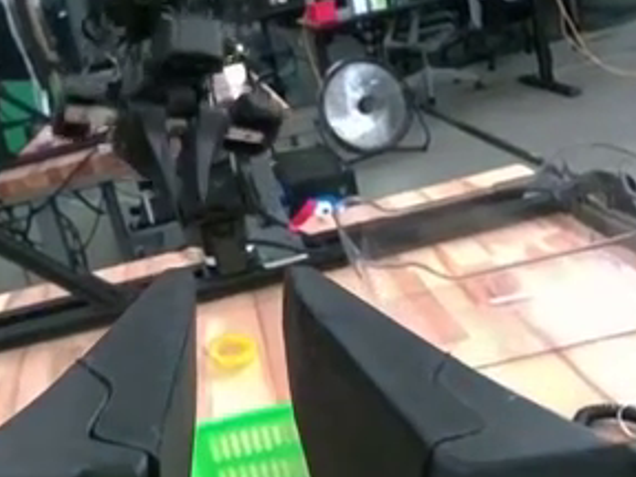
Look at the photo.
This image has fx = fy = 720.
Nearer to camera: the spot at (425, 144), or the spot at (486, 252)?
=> spot at (486, 252)
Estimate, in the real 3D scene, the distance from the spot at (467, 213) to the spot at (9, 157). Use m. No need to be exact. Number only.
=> 1.48
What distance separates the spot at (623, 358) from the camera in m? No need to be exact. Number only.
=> 0.56
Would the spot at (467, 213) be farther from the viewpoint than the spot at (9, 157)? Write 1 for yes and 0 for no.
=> 0
